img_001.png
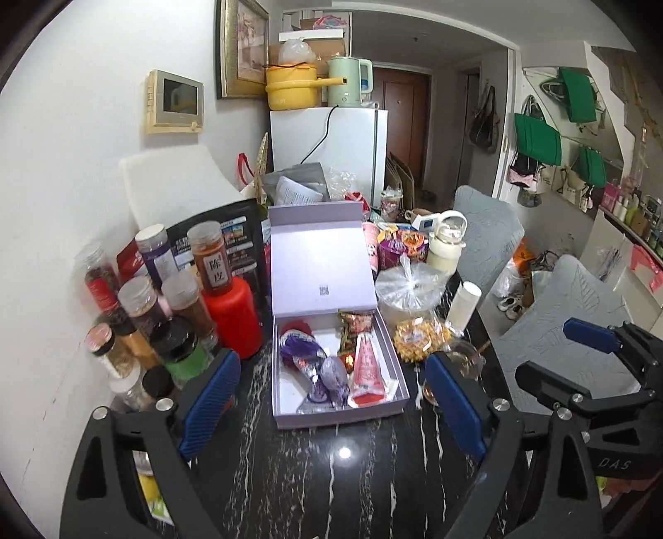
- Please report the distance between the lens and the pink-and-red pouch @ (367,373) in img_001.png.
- 42.7 centimetres
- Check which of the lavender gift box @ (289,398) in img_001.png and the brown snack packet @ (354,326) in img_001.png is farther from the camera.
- the brown snack packet
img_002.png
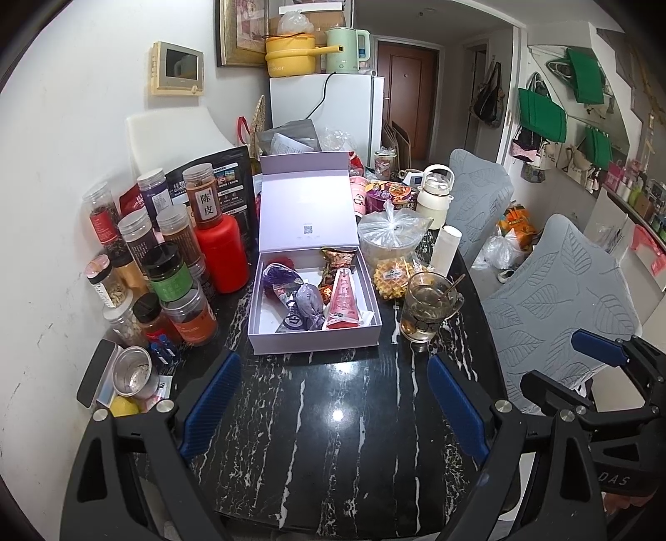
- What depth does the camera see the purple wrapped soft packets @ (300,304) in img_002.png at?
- 43.5 centimetres
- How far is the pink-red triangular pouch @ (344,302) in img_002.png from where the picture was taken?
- 46.7 centimetres
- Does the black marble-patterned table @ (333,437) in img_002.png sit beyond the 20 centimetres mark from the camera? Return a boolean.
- true
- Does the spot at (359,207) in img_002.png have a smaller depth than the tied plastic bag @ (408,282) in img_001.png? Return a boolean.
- false
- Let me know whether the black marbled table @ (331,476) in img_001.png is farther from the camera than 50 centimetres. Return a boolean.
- false
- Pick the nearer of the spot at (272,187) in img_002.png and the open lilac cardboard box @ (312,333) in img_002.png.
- the open lilac cardboard box @ (312,333) in img_002.png
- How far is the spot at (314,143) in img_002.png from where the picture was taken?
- 68.3 centimetres
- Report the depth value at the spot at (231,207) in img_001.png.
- 46.1 centimetres
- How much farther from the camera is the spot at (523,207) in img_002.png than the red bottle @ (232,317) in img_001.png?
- 129.3 centimetres
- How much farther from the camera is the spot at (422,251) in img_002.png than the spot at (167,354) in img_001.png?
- 36.2 centimetres
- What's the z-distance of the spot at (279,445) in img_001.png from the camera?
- 35.4 centimetres
